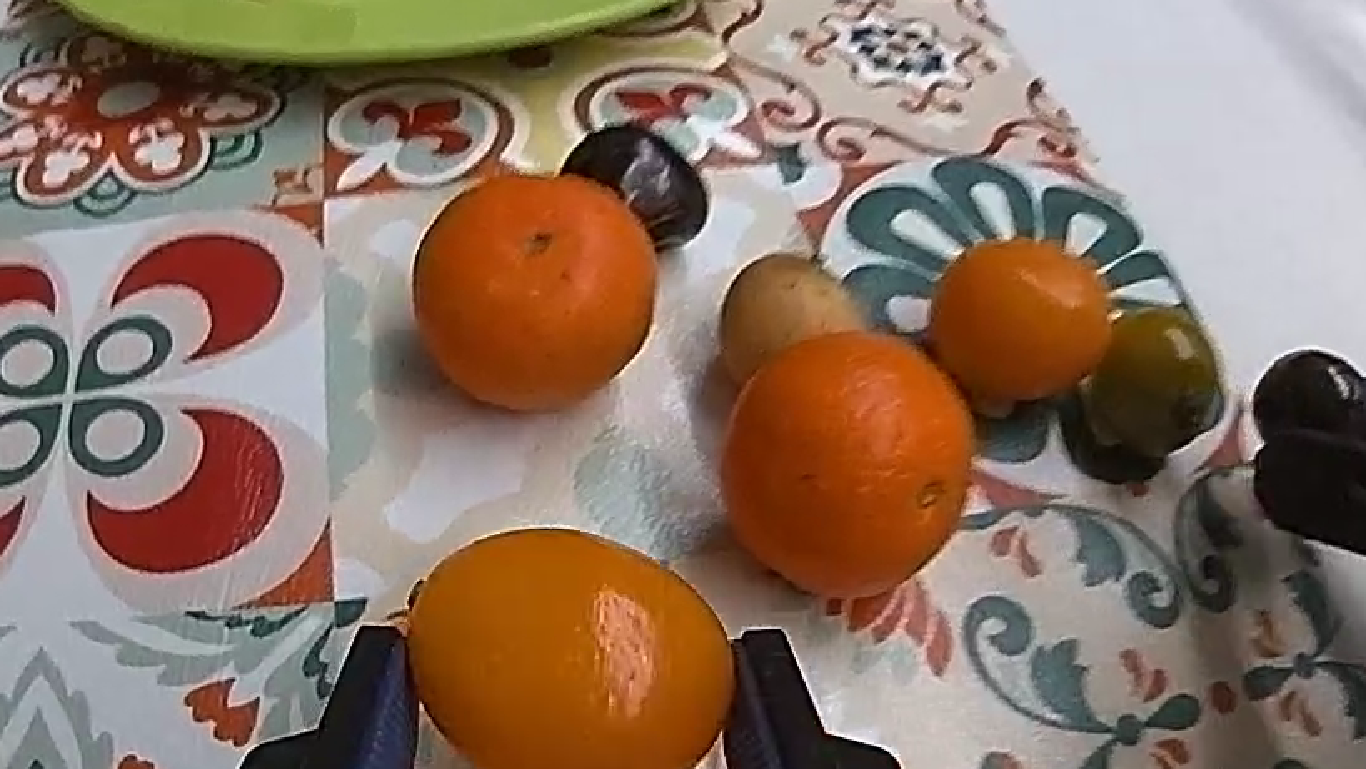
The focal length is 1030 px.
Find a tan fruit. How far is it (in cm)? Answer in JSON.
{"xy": [779, 306], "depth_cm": 16.9}
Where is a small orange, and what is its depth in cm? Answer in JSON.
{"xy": [566, 659], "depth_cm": 10.6}
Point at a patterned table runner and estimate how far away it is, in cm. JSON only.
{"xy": [167, 447], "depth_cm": 17.3}
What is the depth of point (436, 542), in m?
0.17
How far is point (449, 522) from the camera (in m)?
0.17
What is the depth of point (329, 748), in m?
0.09
